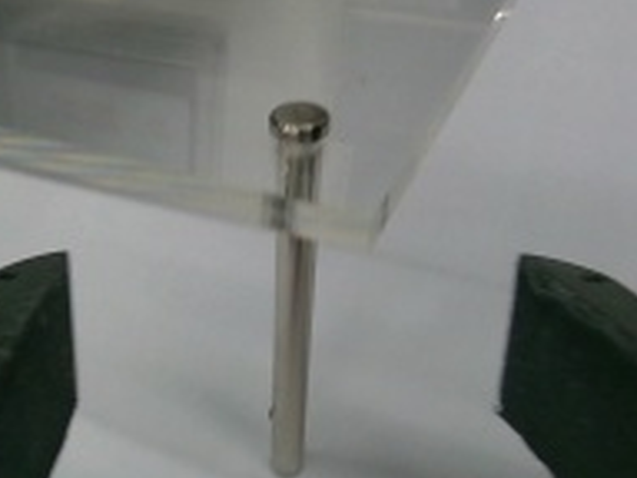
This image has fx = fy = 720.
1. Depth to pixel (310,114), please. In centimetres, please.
~9.3 centimetres
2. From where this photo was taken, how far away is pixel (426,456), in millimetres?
~132 millimetres
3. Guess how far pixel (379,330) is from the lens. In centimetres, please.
~15.0 centimetres
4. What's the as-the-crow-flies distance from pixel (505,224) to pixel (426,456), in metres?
~0.058 metres
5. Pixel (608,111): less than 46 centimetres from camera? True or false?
true
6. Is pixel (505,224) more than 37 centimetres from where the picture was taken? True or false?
false
